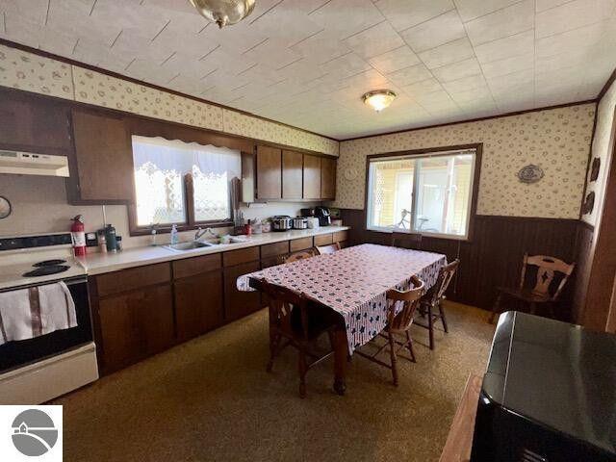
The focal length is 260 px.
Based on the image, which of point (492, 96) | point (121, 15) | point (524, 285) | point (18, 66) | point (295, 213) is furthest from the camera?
point (295, 213)

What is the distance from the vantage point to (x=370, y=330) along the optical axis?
1.68 metres

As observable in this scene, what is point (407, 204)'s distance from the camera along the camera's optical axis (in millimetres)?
3904

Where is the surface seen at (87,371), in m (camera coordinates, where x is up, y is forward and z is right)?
(-1.00, 1.84, -1.57)

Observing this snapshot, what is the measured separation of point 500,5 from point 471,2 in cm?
16

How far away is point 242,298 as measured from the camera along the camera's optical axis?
114 inches

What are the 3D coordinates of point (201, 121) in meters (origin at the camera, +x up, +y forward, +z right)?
(1.14, 2.72, -1.11)

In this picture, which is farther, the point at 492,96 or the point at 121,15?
the point at 492,96

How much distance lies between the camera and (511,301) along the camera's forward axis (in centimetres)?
308

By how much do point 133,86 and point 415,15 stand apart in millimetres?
2240

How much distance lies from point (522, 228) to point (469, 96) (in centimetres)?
163

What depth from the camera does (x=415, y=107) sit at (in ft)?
9.20

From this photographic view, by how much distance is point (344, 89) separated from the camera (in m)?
2.38

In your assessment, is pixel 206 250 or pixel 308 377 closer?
pixel 308 377

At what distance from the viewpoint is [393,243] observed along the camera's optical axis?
11.7 ft

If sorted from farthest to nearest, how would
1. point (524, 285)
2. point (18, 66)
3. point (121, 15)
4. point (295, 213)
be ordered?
point (295, 213), point (524, 285), point (18, 66), point (121, 15)

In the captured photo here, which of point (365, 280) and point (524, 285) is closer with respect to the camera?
point (365, 280)

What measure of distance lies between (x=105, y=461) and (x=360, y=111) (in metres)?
3.46

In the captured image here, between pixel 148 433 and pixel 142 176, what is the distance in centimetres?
214

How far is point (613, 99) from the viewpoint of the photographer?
1.95 m

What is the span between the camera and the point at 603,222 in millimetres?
1812

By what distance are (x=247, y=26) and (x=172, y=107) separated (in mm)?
1378

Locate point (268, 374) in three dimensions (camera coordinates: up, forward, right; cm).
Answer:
(-113, 204, -31)
